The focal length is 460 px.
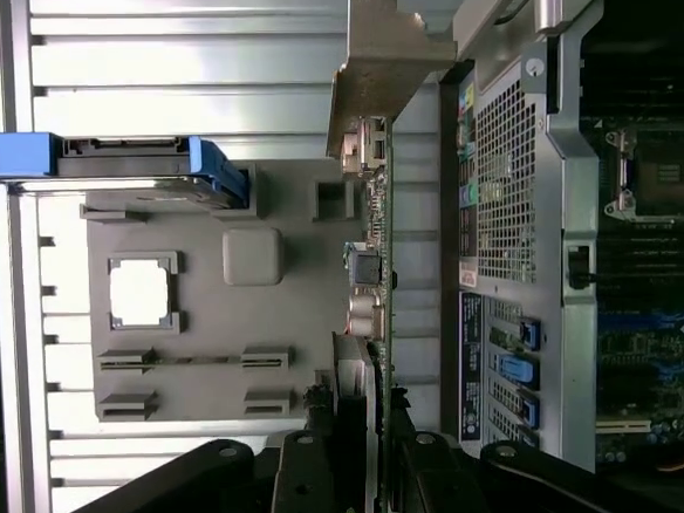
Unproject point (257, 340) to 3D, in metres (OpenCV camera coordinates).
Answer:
(-0.068, 0.068, 0.368)

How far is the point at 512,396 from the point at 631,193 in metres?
0.19

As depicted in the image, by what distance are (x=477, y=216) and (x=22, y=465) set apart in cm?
41.5

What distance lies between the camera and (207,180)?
23.5 centimetres

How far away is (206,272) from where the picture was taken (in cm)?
36.5

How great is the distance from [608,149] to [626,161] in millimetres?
16

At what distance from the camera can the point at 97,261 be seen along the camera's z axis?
36.0cm

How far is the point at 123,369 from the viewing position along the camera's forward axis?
0.34m

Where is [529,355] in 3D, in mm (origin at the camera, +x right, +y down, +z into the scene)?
(100, 53, 245)

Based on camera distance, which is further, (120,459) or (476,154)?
(120,459)

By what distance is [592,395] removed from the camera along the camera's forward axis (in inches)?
8.38

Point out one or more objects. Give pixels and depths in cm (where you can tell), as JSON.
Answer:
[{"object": "gpu", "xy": [373, 218]}, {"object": "silver bracket", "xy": [384, 54]}, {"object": "holder", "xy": [285, 207], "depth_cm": 36.9}, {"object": "case wall", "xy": [508, 185], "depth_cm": 27.2}]

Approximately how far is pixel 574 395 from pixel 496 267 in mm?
98

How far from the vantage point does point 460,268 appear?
358 mm

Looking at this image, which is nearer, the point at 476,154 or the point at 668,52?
the point at 476,154

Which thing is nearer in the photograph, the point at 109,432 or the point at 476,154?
the point at 476,154

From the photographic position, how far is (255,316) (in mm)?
368

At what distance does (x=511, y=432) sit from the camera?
0.972 feet
